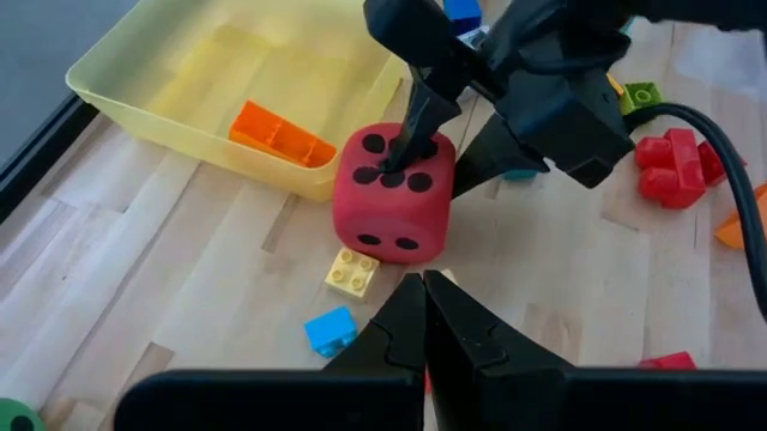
What's the distance to the yellow bin from the camera position, in centimeters? A rough figure will do. Write numbers in words.
Forty-one centimetres
width check, the small yellow block located at 349,272 vs 6 centimetres: is it wider
Nope
Find the depth of the orange block located at 282,132. Measure in centimeters. A rough figure will do. Write numbers in words.
Thirty-two centimetres
What distance separates the blue block located at 330,332 from the yellow bin located at 192,83, in centimeters? A rough figure will do. Write numbers in words.
Thirty-one centimetres
Can you see whether the blue block located at 330,332 or the counter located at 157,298 is farther from the camera?
The counter
